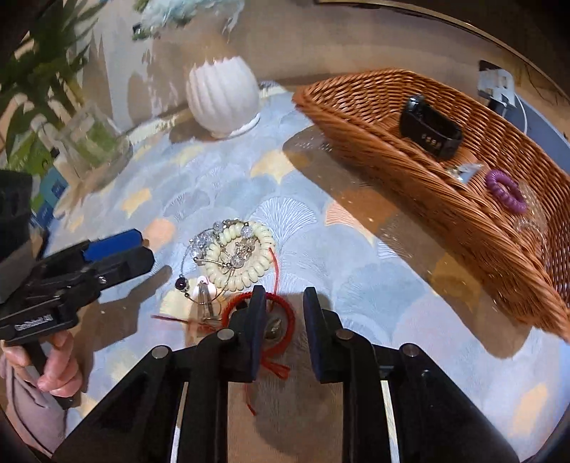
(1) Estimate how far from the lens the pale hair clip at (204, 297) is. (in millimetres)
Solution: About 147 millimetres.
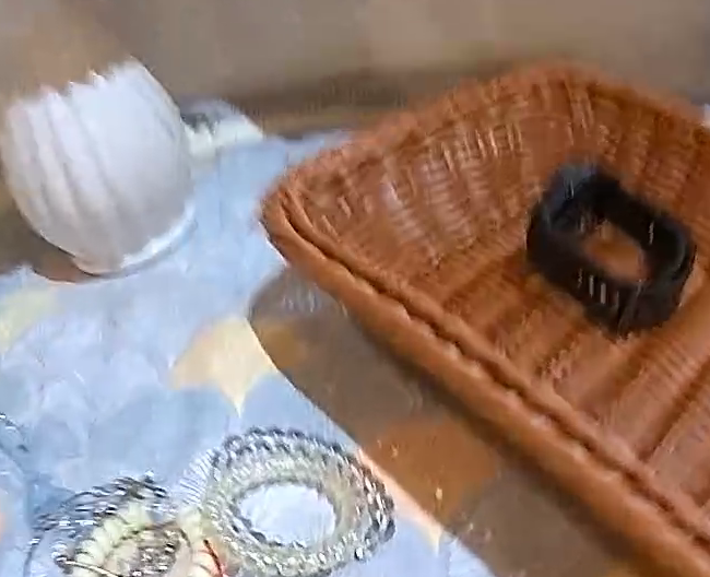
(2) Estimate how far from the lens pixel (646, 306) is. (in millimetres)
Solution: About 223 millimetres.
